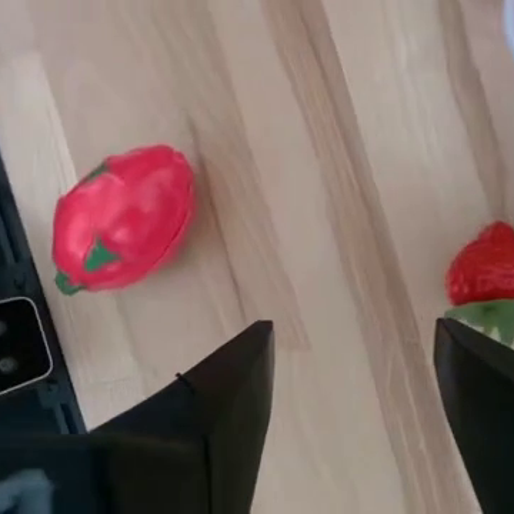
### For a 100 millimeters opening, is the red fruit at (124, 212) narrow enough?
yes

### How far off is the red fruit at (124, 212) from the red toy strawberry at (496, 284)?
133 millimeters

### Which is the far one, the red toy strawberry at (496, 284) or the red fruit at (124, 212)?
the red fruit

